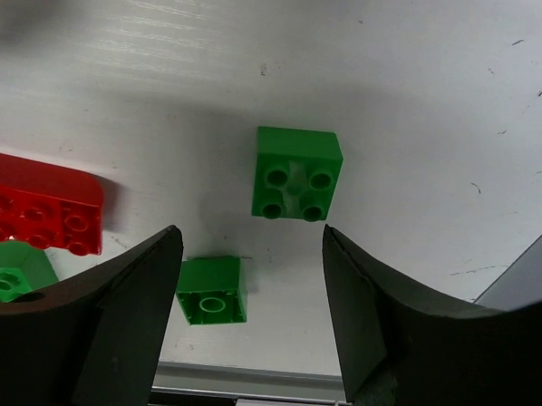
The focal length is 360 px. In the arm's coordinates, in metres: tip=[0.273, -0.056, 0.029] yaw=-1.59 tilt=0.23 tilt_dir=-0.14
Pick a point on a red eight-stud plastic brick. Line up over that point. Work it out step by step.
Red eight-stud plastic brick: at (45, 206)
Where the gripper would land: (252, 202)
Gap right in the image ≈ -0.082 m
Gap up in the image ≈ 0.015 m
Image right, in the arm's axes = (cos(yaw), sin(yaw)) = (cos(-1.59), sin(-1.59)) = (-0.019, -1.000)
Image up, in the arm's axes = (-sin(yaw), cos(yaw)) = (1.000, -0.019)
Move = gap right × image right + gap up × image up = -0.082 × (-0.019, -1.000) + 0.015 × (1.000, -0.019) = (0.017, 0.082) m
New position = tip + move = (0.273, -0.056) + (0.017, 0.082) = (0.290, 0.026) m
Length of the move = √(0.017² + 0.082²) = 0.084 m
Lined up already (within 0.02 m)? 0.084 ≥ 0.02, so no
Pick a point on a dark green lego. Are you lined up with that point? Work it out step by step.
Dark green lego: at (14, 269)
Where the gripper would land: (252, 202)
Gap right in the image ≈ -0.114 m
Gap up in the image ≈ -0.026 m
Image right, in the arm's axes = (cos(yaw), sin(yaw)) = (cos(-1.59), sin(-1.59)) = (-0.019, -1.000)
Image up, in the arm's axes = (-sin(yaw), cos(yaw)) = (1.000, -0.019)
Move = gap right × image right + gap up × image up = -0.114 × (-0.019, -1.000) + (-0.026) × (1.000, -0.019) = (-0.024, 0.114) m
New position = tip + move = (0.273, -0.056) + (-0.024, 0.114) = (0.249, 0.058) m
Length of the move = √((-0.024)² + 0.114²) = 0.116 m
Lined up (within 0.02 m)? 0.116 ≥ 0.02, so no
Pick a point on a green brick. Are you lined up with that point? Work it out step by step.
Green brick: at (299, 161)
Where the gripper would land: (252, 202)
Gap right in the image ≈ 0.017 m
Gap up in the image ≈ 0.036 m
Image right, in the arm's axes = (cos(yaw), sin(yaw)) = (cos(-1.59), sin(-1.59)) = (-0.019, -1.000)
Image up, in the arm's axes = (-sin(yaw), cos(yaw)) = (1.000, -0.019)
Move = gap right × image right + gap up × image up = 0.017 × (-0.019, -1.000) + 0.036 × (1.000, -0.019) = (0.036, -0.018) m
New position = tip + move = (0.273, -0.056) + (0.036, -0.018) = (0.309, -0.074) m
Length of the move = √(0.036² + (-0.018)²) = 0.040 m
Lined up (within 0.02 m)? 0.040 ≥ 0.02, so no
